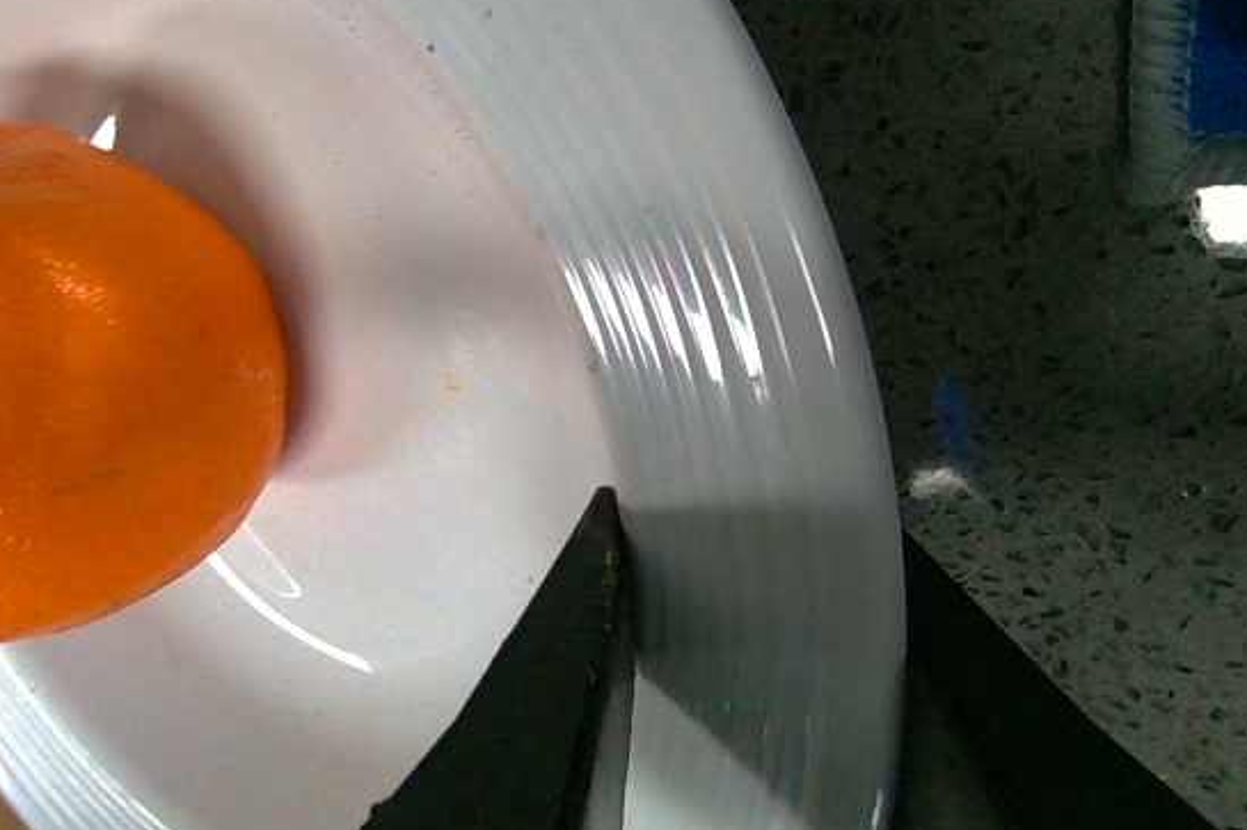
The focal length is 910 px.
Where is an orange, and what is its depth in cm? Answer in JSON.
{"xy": [97, 362], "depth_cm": 10.8}
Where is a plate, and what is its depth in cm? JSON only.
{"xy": [605, 296], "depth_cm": 8.0}
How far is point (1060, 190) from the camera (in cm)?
10.6
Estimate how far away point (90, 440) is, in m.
0.108
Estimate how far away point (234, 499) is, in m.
0.129
